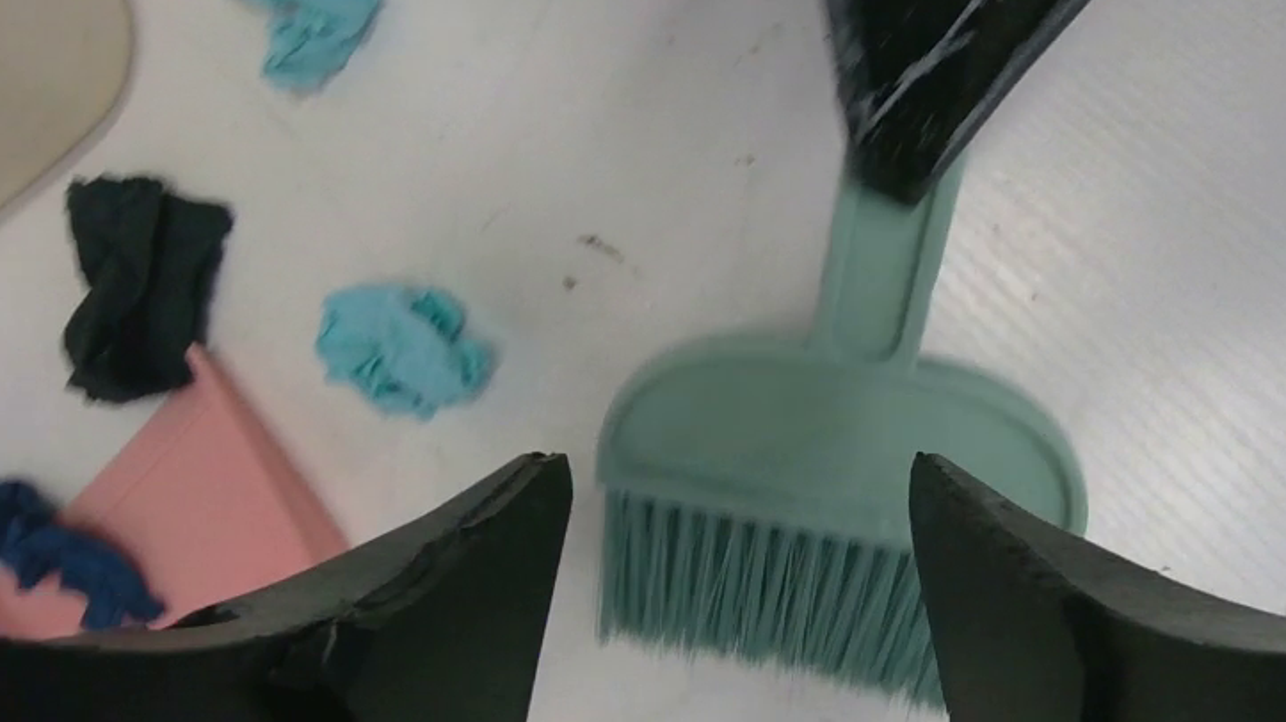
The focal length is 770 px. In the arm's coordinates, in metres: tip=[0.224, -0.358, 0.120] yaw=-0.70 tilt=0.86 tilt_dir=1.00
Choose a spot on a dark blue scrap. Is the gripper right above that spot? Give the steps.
Dark blue scrap: pixel (50, 548)
Spot straight below the gripper: (795, 439)
Error right in the picture ≈ -0.283 m
Error up in the picture ≈ -0.043 m
Picture right, in the arm's axes = (cos(yaw), sin(yaw)) = (cos(-0.70), sin(-0.70)) = (0.765, -0.644)
Picture up, in the arm's axes = (-sin(yaw), cos(yaw)) = (0.644, 0.765)
Move = error right × picture right + error up × picture up = -0.283 × (0.765, -0.644) + (-0.043) × (0.644, 0.765) = (-0.244, 0.149) m
New position = tip + move = (0.224, -0.358) + (-0.244, 0.149) = (-0.020, -0.209) m
Distance to move = √((-0.244)² + 0.149²) = 0.286 m
Lined up (within 0.02 m)? 0.286 ≥ 0.02, so no
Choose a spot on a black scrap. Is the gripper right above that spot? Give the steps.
Black scrap: pixel (144, 281)
Spot straight below the gripper: (795, 439)
Error right in the picture ≈ -0.239 m
Error up in the picture ≈ 0.056 m
Picture right, in the arm's axes = (cos(yaw), sin(yaw)) = (cos(-0.70), sin(-0.70)) = (0.765, -0.644)
Picture up, in the arm's axes = (-sin(yaw), cos(yaw)) = (0.644, 0.765)
Move = error right × picture right + error up × picture up = -0.239 × (0.765, -0.644) + 0.056 × (0.644, 0.765) = (-0.147, 0.197) m
New position = tip + move = (0.224, -0.358) + (-0.147, 0.197) = (0.077, -0.161) m
Distance to move = √((-0.147)² + 0.197²) = 0.246 m
Lined up (within 0.02 m)? 0.246 ≥ 0.02, so no
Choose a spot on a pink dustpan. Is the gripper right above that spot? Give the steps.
Pink dustpan: pixel (210, 477)
Spot straight below the gripper: (795, 439)
Error right in the picture ≈ -0.224 m
Error up in the picture ≈ -0.017 m
Picture right, in the arm's axes = (cos(yaw), sin(yaw)) = (cos(-0.70), sin(-0.70)) = (0.765, -0.644)
Picture up, in the arm's axes = (-sin(yaw), cos(yaw)) = (0.644, 0.765)
Move = error right × picture right + error up × picture up = -0.224 × (0.765, -0.644) + (-0.017) × (0.644, 0.765) = (-0.182, 0.131) m
New position = tip + move = (0.224, -0.358) + (-0.182, 0.131) = (0.042, -0.227) m
Distance to move = √((-0.182)² + 0.131²) = 0.224 m
Lined up (within 0.02 m)? 0.224 ≥ 0.02, so no
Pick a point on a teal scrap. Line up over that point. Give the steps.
Teal scrap: pixel (402, 347)
Spot straight below the gripper: (795, 439)
Error right in the picture ≈ -0.128 m
Error up in the picture ≈ 0.031 m
Picture right, in the arm's axes = (cos(yaw), sin(yaw)) = (cos(-0.70), sin(-0.70)) = (0.765, -0.644)
Picture up, in the arm's axes = (-sin(yaw), cos(yaw)) = (0.644, 0.765)
Move = error right × picture right + error up × picture up = -0.128 × (0.765, -0.644) + 0.031 × (0.644, 0.765) = (-0.078, 0.106) m
New position = tip + move = (0.224, -0.358) + (-0.078, 0.106) = (0.146, -0.252) m
Distance to move = √((-0.078)² + 0.106²) = 0.132 m
Lined up before the move (within 0.02 m)? 0.132 ≥ 0.02, so no
